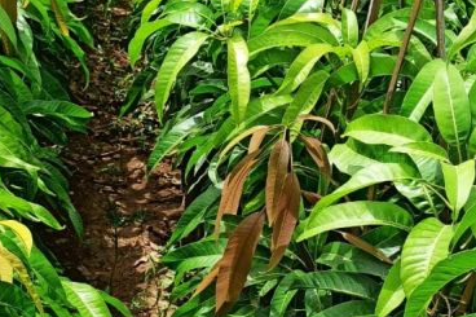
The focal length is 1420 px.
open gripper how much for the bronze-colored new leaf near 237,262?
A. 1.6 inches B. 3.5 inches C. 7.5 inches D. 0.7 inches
A

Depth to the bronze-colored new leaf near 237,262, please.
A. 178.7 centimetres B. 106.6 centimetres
A

